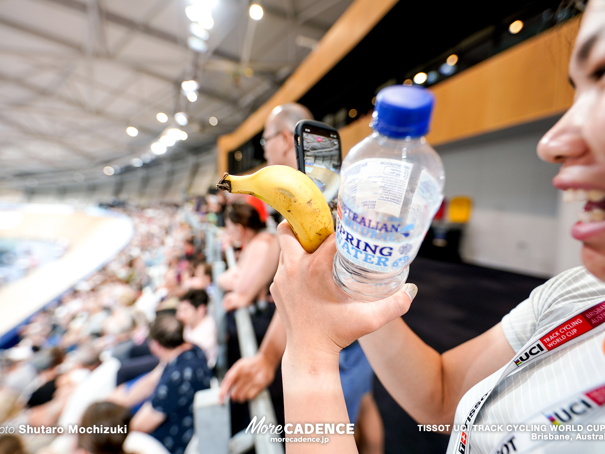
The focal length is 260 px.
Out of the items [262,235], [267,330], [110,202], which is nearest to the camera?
[262,235]

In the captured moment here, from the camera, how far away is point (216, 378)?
2.02m

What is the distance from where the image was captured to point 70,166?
2389 cm

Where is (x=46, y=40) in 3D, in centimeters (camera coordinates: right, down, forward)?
(-814, -591, 796)

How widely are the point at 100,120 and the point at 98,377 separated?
17.1 m

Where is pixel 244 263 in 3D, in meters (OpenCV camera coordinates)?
(-0.47, 0.29, 2.08)

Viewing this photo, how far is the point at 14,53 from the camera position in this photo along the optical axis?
26.7ft

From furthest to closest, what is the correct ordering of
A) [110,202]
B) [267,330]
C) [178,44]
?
1. [110,202]
2. [178,44]
3. [267,330]

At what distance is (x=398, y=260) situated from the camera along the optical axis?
1.59 feet

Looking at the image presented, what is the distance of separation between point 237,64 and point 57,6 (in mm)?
4683

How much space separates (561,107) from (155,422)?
510cm

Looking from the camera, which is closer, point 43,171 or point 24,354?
point 24,354

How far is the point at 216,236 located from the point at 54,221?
17.4 metres

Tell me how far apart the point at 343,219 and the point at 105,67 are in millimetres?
12884

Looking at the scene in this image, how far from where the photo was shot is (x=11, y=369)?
10.7ft

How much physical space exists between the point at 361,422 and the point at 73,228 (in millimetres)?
18798

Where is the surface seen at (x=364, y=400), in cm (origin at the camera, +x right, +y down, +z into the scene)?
(39, 112, 166)

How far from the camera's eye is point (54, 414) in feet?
7.84

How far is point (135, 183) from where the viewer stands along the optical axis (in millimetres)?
24944

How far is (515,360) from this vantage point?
0.52 metres

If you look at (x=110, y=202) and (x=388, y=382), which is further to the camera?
(x=110, y=202)

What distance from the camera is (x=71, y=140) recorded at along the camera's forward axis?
59.1 feet

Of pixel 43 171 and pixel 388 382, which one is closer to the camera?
pixel 388 382
